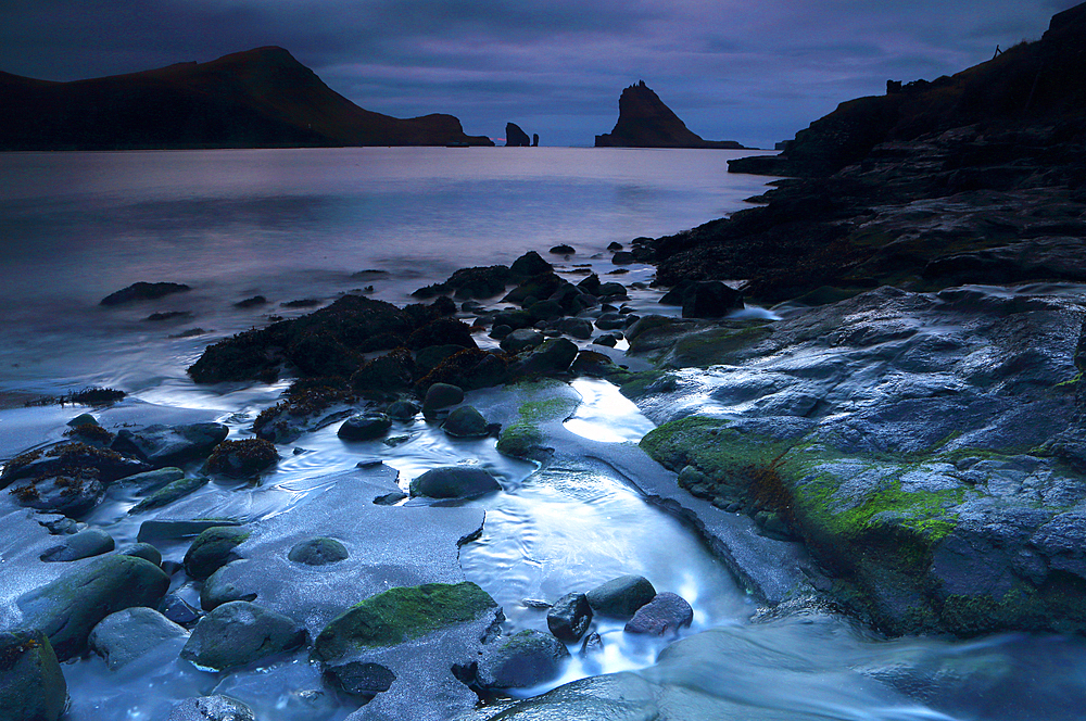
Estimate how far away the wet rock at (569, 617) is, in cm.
297.5
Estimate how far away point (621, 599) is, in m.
3.113
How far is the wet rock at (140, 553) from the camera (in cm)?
343.4
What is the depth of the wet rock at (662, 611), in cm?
300.8
